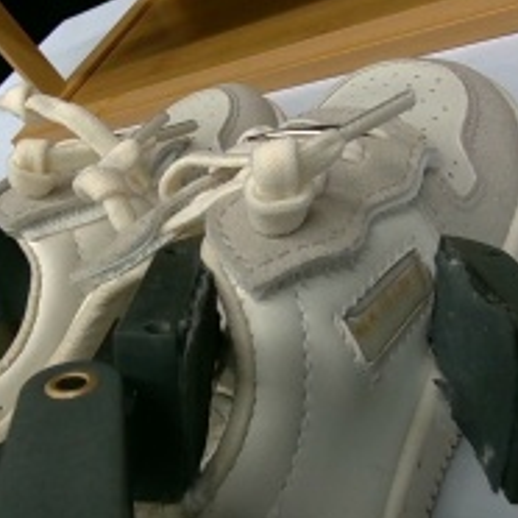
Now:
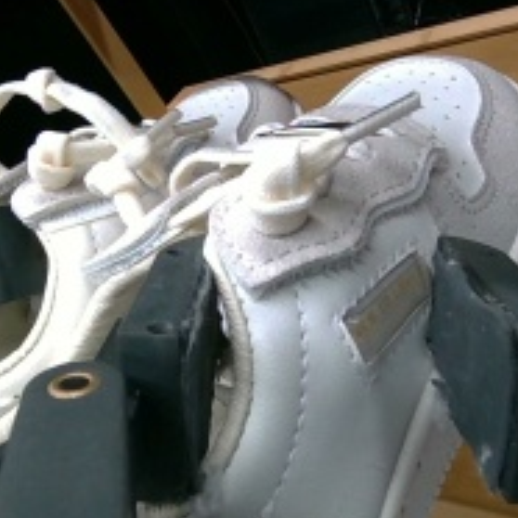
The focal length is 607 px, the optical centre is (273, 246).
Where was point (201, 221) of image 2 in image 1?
moved
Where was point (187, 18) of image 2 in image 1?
out of view
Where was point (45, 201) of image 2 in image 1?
moved
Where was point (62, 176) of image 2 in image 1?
moved
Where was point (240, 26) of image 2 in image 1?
out of view
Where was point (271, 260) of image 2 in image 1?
moved
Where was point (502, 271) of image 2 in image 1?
on the gripper
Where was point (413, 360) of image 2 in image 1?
moved
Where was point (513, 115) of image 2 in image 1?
moved
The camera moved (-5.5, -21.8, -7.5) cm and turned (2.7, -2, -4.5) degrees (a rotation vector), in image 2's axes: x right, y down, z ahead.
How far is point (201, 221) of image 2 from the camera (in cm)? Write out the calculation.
In image 1: it moved, so can't triangulate
Depth ≈ 11.7 cm
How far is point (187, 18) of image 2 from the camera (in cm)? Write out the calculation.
In image 1: out of view, so can't triangulate
Depth ≈ 148.1 cm
